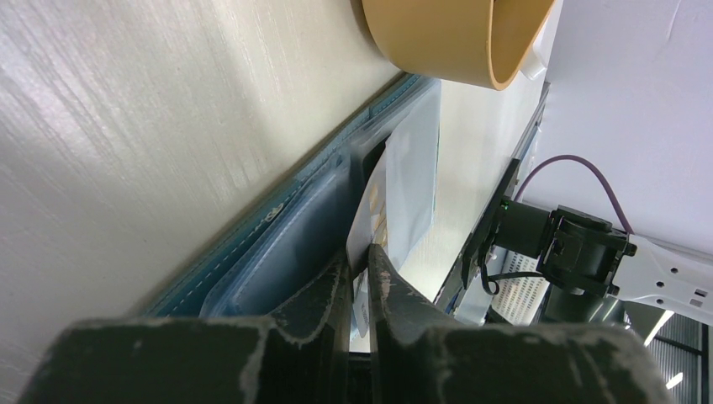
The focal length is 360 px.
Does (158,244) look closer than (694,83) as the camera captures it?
Yes

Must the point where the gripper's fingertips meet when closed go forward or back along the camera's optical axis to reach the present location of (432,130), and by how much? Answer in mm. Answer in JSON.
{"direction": "forward", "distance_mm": 23}

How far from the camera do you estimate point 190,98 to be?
0.248 ft

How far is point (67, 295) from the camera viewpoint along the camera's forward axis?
67 millimetres

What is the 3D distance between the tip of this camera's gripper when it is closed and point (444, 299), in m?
0.264

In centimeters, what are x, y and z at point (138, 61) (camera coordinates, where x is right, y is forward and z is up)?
(-4.0, 6.5, 2.6)

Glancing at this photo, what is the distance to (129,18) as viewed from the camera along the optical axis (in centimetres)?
6.2

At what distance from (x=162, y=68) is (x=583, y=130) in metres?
0.743

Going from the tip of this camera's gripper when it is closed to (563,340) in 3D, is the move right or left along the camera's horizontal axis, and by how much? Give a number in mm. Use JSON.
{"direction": "right", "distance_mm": 20}

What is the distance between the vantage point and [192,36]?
0.072 m

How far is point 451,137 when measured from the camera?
238 mm

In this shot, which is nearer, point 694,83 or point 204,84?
point 204,84

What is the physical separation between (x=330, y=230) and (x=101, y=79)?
0.079 metres

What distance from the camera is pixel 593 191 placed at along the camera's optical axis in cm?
71.7

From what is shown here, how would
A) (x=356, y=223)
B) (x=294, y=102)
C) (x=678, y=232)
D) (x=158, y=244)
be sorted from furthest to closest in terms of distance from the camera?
(x=678, y=232) > (x=356, y=223) > (x=294, y=102) > (x=158, y=244)

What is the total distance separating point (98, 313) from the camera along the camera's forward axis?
73 mm

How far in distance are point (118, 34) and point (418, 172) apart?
0.134 m

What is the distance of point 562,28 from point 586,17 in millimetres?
35

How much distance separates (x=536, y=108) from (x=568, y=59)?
0.104m

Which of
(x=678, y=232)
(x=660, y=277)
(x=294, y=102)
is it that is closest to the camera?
(x=294, y=102)

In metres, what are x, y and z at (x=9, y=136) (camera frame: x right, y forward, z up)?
(-0.052, 0.053, 0.010)

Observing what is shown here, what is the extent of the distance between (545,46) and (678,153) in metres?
0.348

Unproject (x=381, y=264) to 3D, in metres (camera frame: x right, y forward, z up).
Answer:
(0.006, 0.113, -0.019)

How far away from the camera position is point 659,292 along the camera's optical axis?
0.356m

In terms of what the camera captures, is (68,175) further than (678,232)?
No

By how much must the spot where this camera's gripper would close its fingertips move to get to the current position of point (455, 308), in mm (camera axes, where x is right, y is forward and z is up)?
(116, 296, -110)

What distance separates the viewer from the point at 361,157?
13.1 cm
